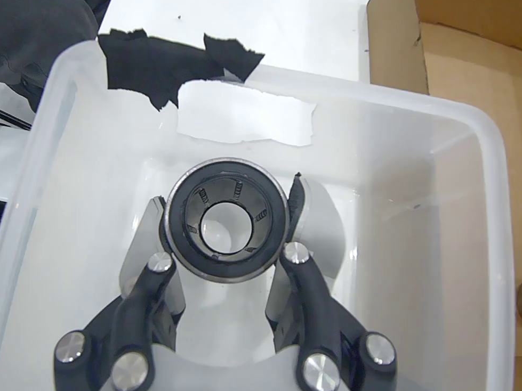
The bearing at (187, 245) needs to end up where the tub at (492, 149) is; how far left/right, up/down and forward/back should it go by the camera's axes? (in cm) 13.4 centimetres right, 4.1 centimetres up and 0.0 centimetres forward
Is the gripper opening of 7.4 centimetres wide enough to fit around the bearing? yes
